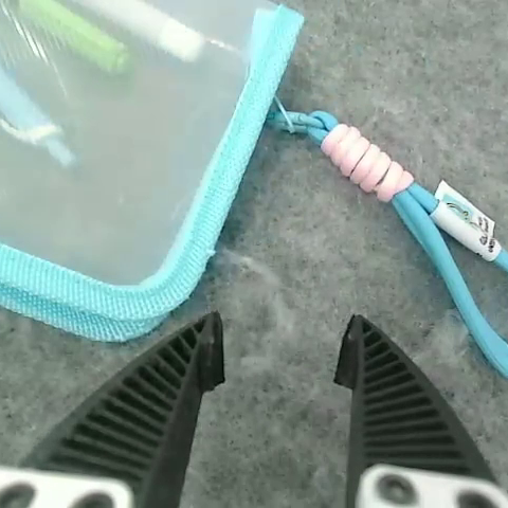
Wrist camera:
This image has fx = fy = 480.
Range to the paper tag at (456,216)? About 176 millimeters.
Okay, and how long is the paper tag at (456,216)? About 29 millimeters.
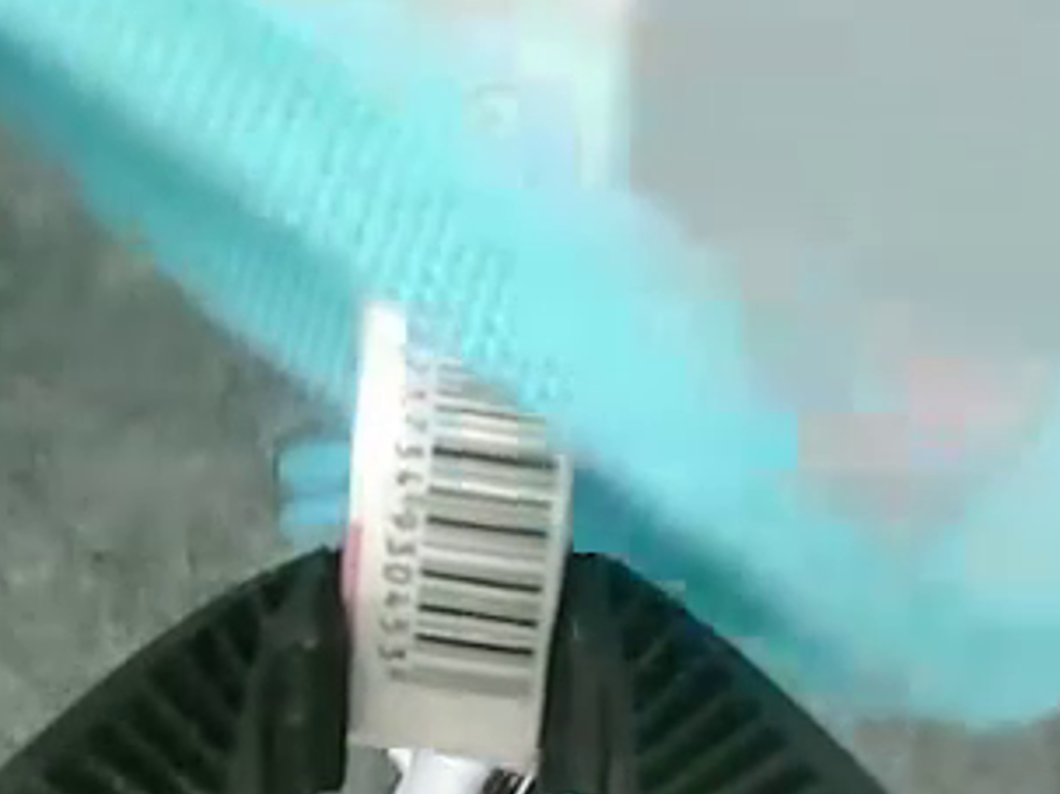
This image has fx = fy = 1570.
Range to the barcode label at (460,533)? About 127 millimeters.
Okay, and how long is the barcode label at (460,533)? About 32 millimeters.
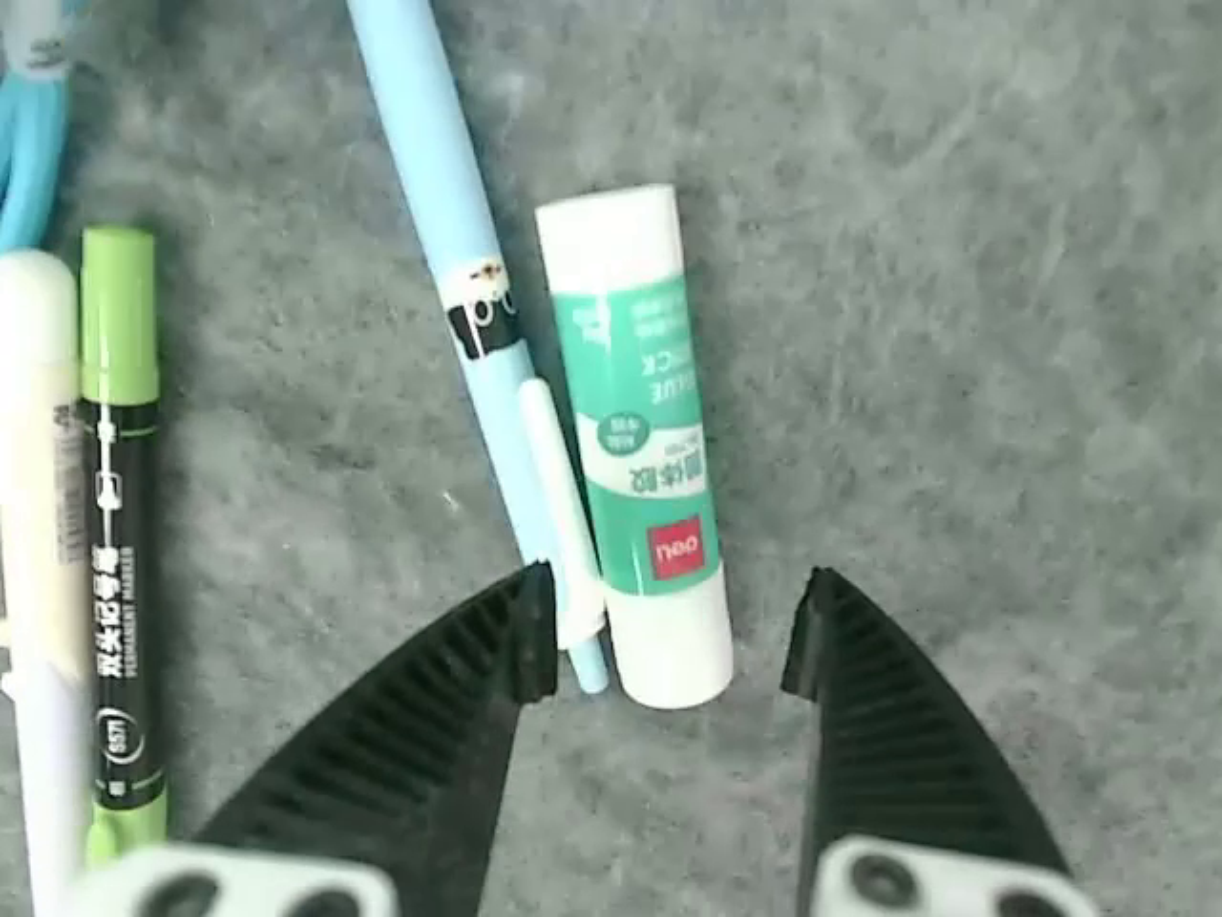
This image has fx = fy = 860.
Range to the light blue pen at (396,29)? About 119 millimeters.
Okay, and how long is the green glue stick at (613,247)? About 84 millimeters.
